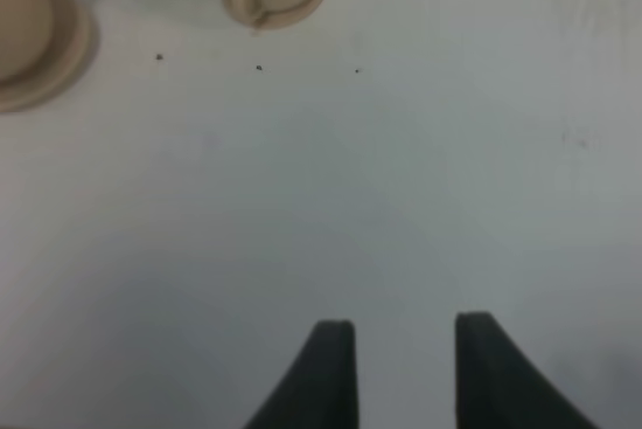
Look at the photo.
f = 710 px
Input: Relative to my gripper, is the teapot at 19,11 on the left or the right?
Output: Left.
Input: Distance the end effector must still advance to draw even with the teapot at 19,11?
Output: About 36.3 cm.
